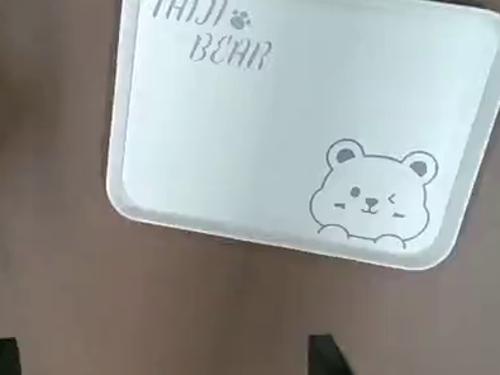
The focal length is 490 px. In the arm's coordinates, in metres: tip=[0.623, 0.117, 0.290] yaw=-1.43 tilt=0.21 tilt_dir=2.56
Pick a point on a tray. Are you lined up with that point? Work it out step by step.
Tray: pixel (304, 117)
Where the gripper would land: (231, 142)
Error right in the image ≈ 0.061 m
Error up in the image ≈ 0.024 m
Image right, in the arm's axes = (cos(yaw), sin(yaw)) = (cos(-1.43), sin(-1.43)) = (0.140, -0.990)
Image up, in the arm's axes = (-sin(yaw), cos(yaw)) = (0.990, 0.140)
Move = error right · image right + error up · image up = 0.061 · (0.140, -0.990) + 0.024 · (0.990, 0.140) = (0.032, -0.057) m
New position = tip + move = (0.623, 0.117) + (0.032, -0.057) = (0.655, 0.060) m
Distance to move = √(0.032² + (-0.057)²) = 0.065 m
Lined up (within 0.02 m)? 0.065 ≥ 0.02, so no
